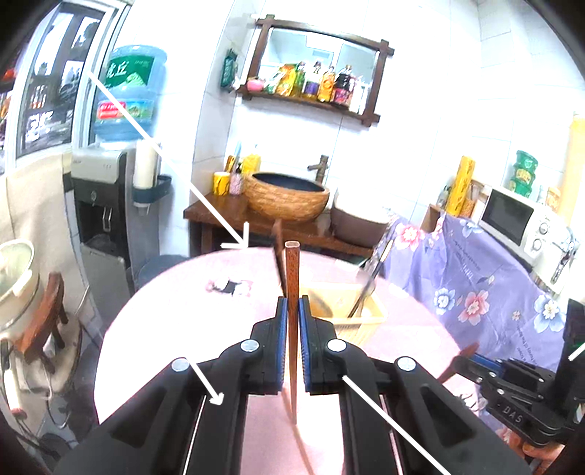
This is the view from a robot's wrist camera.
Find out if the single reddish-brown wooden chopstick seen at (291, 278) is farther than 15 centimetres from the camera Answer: No
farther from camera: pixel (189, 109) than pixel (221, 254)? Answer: Yes
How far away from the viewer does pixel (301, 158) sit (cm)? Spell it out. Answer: One hundred eighteen centimetres
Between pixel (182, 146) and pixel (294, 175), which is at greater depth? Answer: Pixel (294, 175)
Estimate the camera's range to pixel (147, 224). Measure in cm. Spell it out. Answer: Eighty-three centimetres
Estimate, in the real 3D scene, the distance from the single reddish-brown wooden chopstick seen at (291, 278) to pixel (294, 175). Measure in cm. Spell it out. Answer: One hundred eleven centimetres
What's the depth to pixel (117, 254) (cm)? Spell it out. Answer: Seventy-one centimetres
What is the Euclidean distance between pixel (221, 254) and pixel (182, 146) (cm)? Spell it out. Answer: Fifty-three centimetres
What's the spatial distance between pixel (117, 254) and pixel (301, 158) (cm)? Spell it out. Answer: One hundred four centimetres
